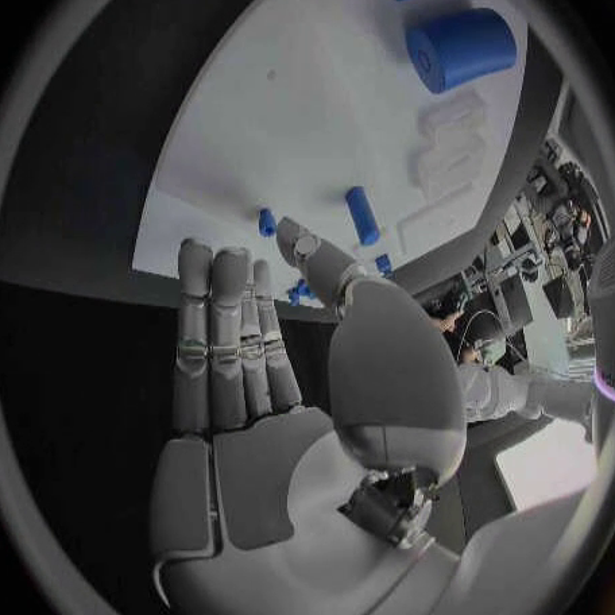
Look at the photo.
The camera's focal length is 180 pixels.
How far does the board at (279, 134) sit from point (282, 177)? No need to be exact. Use a full sentence.
distance from point (282, 177) to the board at (279, 134) is roughly 3 centimeters
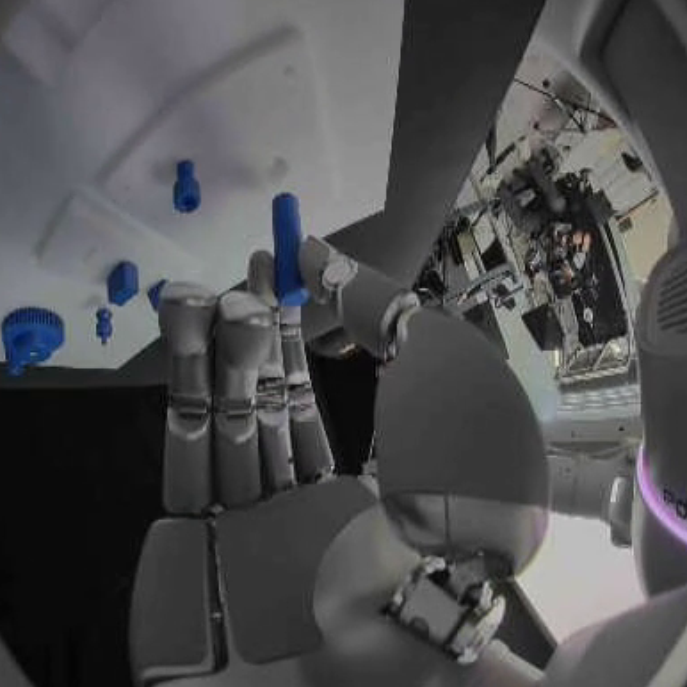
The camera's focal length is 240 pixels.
How far does the short blue peg at (287, 244) sit from point (518, 312)? No need to be exact. Use a full sentence.
distance from point (518, 312) to the short blue peg at (287, 244) is roughly 345 centimeters
